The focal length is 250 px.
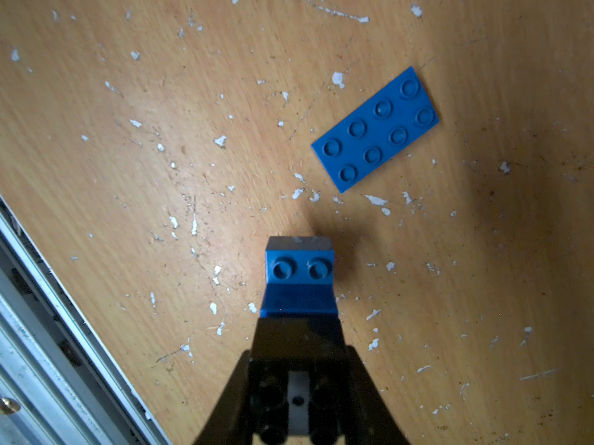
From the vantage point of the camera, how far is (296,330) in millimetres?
85

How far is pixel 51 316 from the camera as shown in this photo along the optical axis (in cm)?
20.5

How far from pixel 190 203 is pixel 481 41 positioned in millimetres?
194

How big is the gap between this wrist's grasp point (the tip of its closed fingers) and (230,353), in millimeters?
121

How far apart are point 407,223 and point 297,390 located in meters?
0.13

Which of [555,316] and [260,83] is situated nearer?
[260,83]

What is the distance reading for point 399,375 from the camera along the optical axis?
0.20m

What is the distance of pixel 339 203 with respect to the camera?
16.4 centimetres

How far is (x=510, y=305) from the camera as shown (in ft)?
0.61

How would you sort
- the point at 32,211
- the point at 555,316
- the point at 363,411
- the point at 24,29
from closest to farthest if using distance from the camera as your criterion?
1. the point at 363,411
2. the point at 24,29
3. the point at 32,211
4. the point at 555,316

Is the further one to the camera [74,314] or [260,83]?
[74,314]

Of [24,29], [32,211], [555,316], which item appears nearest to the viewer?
[24,29]

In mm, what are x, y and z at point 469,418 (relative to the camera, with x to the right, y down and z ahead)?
(142, 152, 212)

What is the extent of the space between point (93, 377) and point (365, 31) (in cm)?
33.1

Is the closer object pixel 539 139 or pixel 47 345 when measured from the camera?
pixel 539 139

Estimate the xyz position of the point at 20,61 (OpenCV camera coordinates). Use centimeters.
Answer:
(-16.4, -8.9, 14.2)

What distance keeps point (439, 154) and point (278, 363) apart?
0.484 ft

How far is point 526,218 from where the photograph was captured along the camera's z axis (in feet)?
0.55

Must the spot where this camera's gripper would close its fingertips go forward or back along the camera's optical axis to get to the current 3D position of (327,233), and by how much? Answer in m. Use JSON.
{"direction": "forward", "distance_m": 0.074}

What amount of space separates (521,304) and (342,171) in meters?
0.17

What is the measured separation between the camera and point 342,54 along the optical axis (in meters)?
0.14

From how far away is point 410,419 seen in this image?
212 mm

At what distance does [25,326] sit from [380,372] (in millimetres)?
279

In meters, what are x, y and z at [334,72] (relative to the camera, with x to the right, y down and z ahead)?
(0.022, -0.081, 0.145)

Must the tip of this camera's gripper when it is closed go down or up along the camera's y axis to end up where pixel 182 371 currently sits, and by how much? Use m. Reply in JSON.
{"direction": "down", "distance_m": 0.062}

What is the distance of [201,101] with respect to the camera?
148mm

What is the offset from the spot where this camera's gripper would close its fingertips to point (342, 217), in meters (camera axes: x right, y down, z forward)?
(0.033, -0.053, 0.072)
